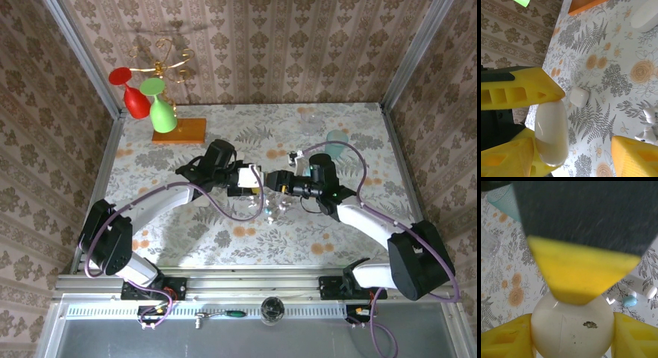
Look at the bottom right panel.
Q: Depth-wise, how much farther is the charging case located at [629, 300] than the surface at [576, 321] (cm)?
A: ~14.4cm.
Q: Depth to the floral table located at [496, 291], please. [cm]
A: ~36.6cm.
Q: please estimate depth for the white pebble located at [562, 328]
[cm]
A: ~7.3cm.
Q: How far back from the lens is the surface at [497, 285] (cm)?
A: ~37.2cm.
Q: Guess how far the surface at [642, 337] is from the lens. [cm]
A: ~6.7cm.
